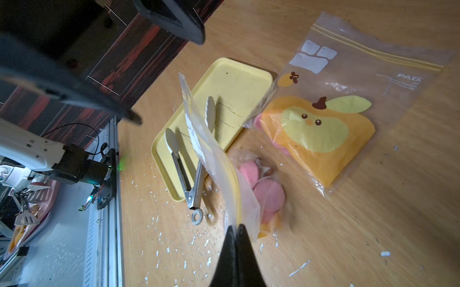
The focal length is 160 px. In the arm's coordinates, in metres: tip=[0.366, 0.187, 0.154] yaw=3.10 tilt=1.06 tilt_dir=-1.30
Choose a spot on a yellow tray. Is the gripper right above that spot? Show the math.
Yellow tray: at (239, 84)
Going straight down, the gripper lands at: (287, 237)
Offset right in the picture ≈ -0.062 m
Offset up in the picture ≈ 0.287 m
Picture right, in the arm's axes = (cos(yaw), sin(yaw)) = (cos(3.10), sin(3.10)) = (-0.999, 0.042)
Picture up, in the arm's axes = (-sin(yaw), cos(yaw)) = (-0.042, -0.999)
Move = offset right × picture right + offset up × picture up = -0.062 × (-0.999, 0.042) + 0.287 × (-0.042, -0.999) = (0.050, -0.289) m
Goal = tip + move = (0.366, 0.187) + (0.050, -0.289) = (0.416, -0.102) m
Length of the move = √(0.050² + (-0.289)²) = 0.293 m
Lined up (within 0.02 m)? 0.293 ≥ 0.02, so no
